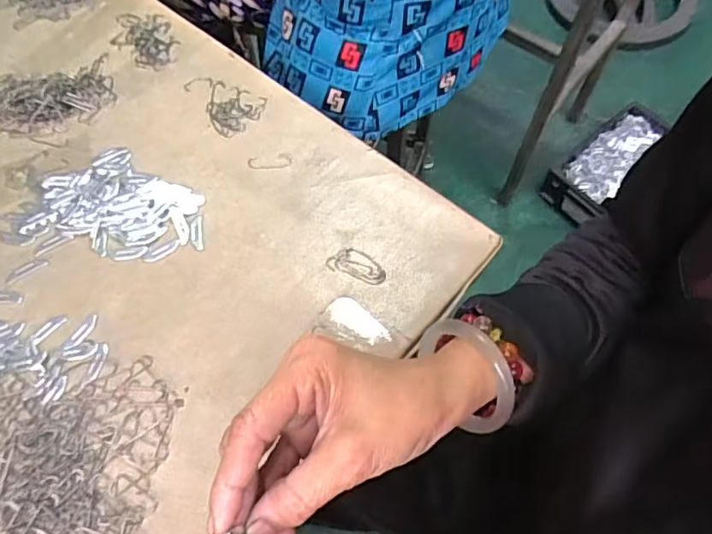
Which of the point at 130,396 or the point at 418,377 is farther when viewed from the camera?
the point at 130,396

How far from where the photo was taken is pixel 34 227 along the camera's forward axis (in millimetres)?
507

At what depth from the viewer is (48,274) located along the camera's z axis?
48.6cm

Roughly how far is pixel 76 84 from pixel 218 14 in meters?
0.303

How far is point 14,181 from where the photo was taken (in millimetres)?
535

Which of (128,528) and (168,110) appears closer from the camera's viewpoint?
(128,528)

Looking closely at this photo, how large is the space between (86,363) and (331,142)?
29.7cm

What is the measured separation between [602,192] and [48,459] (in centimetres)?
127.4

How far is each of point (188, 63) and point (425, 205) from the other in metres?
0.306

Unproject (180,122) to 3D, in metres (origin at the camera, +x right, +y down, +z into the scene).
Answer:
(-0.180, -0.148, 0.568)

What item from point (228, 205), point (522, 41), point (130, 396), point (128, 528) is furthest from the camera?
point (522, 41)

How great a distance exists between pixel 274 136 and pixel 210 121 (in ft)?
0.229

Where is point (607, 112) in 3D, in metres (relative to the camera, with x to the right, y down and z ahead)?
(0.729, -0.448, 1.609)

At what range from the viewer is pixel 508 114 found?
1.555 m

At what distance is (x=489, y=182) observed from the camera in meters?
1.515

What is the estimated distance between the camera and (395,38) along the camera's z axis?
66.2 cm

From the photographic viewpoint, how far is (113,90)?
59.0 cm

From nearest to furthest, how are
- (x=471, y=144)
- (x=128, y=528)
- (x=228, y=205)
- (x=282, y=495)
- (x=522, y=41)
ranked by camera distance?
(x=282, y=495) → (x=128, y=528) → (x=228, y=205) → (x=522, y=41) → (x=471, y=144)

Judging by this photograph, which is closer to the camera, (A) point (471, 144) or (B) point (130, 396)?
(B) point (130, 396)

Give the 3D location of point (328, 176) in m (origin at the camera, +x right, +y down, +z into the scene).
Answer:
(-0.027, -0.087, 0.535)

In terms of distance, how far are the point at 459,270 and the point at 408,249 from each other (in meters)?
0.049

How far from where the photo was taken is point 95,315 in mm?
468

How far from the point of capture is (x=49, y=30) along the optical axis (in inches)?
24.57
